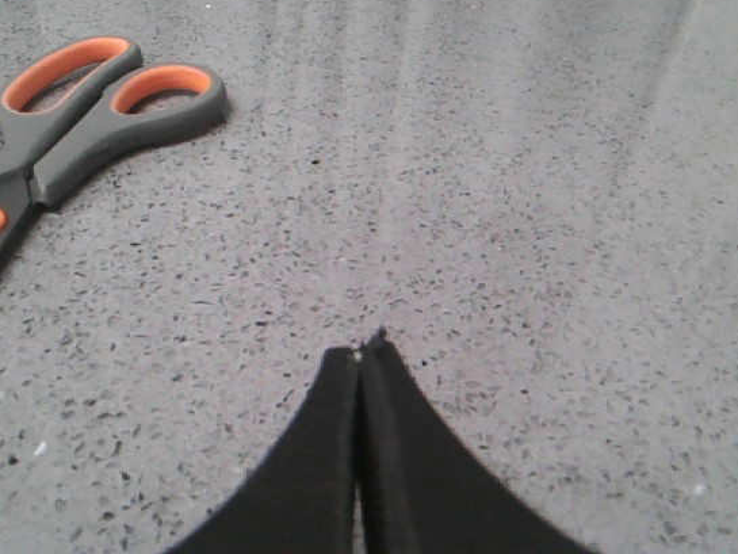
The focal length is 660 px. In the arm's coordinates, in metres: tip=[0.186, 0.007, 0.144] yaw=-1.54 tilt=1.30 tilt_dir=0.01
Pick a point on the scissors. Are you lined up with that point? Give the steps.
Scissors: pixel (52, 148)
Where the gripper would land if lowered vertically: (357, 512)
Error right in the image ≈ -0.100 m
Error up in the image ≈ 0.118 m
Image right, in the arm's axes = (cos(yaw), sin(yaw)) = (cos(-1.54), sin(-1.54)) = (0.031, -1.000)
Image up, in the arm's axes = (-sin(yaw), cos(yaw)) = (1.000, 0.031)
Move = error right * image right + error up * image up = -0.100 * (0.031, -1.000) + 0.118 * (1.000, 0.031) = (0.115, 0.104) m
New position = tip + move = (0.186, 0.007) + (0.115, 0.104) = (0.301, 0.111) m
Distance to move = sqrt(0.115^2 + 0.104^2) = 0.155 m
Lined up (within 0.02 m)? 0.155 >= 0.02, so no
